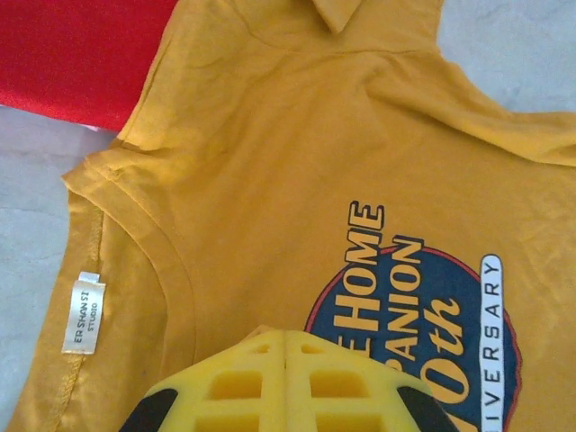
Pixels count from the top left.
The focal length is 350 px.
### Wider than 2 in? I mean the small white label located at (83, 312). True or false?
false

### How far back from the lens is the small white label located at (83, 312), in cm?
19.8

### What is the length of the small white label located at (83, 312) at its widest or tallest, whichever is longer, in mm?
45

